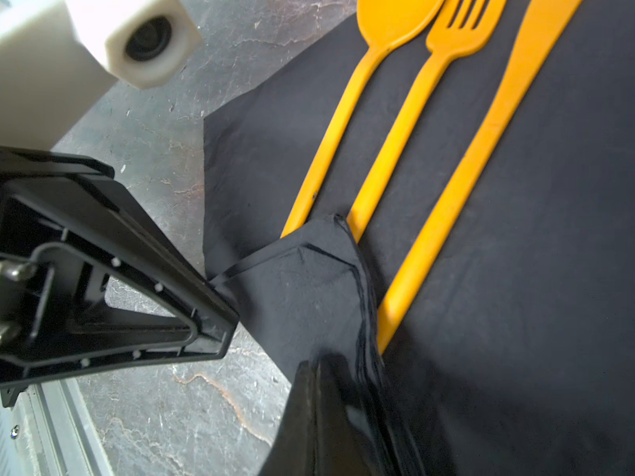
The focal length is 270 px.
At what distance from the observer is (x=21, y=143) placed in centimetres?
9.7

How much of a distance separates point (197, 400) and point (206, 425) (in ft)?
0.041

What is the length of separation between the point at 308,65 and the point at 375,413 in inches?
6.06

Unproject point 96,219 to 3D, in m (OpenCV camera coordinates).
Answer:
(-0.072, -0.006, 0.086)

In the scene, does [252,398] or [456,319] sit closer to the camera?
[456,319]

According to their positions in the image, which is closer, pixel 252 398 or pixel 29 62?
pixel 29 62

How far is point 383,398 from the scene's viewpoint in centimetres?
8.7

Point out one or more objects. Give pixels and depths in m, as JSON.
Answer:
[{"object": "napkin", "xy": [560, 288], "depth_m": 0.077}]

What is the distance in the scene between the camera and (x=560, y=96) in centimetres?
8.4

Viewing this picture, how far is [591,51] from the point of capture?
8.2 centimetres

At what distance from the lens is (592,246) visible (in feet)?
0.247

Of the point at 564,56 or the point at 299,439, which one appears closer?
the point at 299,439

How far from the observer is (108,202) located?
0.100 meters

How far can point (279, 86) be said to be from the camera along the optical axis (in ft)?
0.500

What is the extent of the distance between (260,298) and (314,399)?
0.052 meters

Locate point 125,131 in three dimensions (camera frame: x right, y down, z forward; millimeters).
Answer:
(-185, -97, 252)

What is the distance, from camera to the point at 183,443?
0.459 ft

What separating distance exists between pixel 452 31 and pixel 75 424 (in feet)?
1.049
